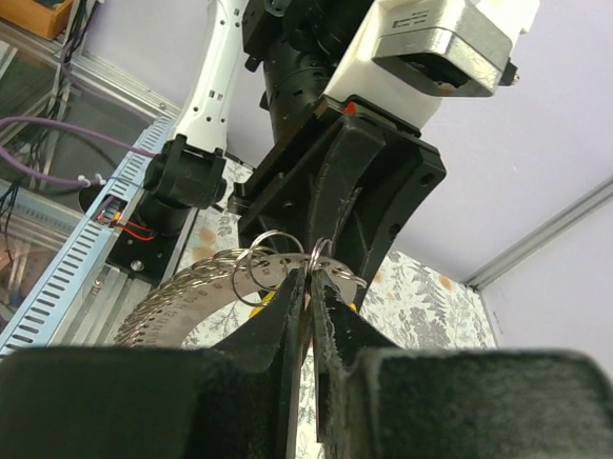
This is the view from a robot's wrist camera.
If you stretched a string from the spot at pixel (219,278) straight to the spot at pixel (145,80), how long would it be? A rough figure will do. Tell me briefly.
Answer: Straight line: 719 millimeters.
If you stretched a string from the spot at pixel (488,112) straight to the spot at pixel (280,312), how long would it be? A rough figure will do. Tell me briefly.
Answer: Straight line: 788 millimeters.
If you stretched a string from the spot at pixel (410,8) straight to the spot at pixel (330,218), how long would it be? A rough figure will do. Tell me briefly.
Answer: Straight line: 93 millimeters.
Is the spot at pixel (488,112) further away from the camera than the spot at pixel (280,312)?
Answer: yes
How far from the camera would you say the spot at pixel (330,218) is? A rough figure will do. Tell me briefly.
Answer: 193 millimeters from the camera.
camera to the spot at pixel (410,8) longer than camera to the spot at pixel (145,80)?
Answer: no
